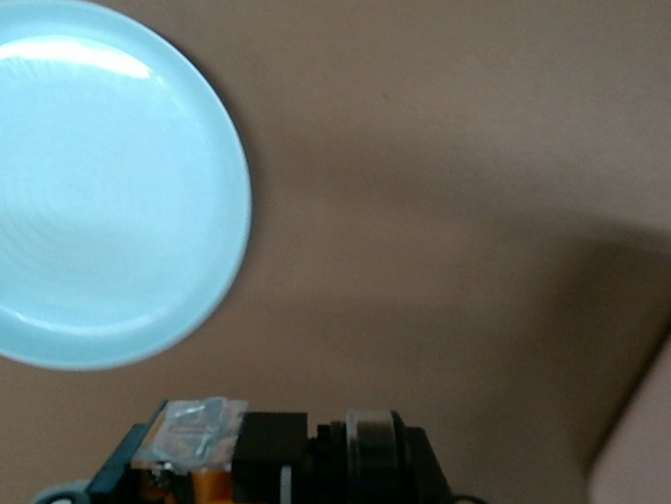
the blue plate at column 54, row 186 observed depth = 0.27m
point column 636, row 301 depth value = 0.35m
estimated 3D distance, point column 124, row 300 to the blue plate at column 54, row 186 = 0.07m
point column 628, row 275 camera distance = 0.34m
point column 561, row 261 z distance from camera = 0.33m
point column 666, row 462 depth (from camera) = 0.31m
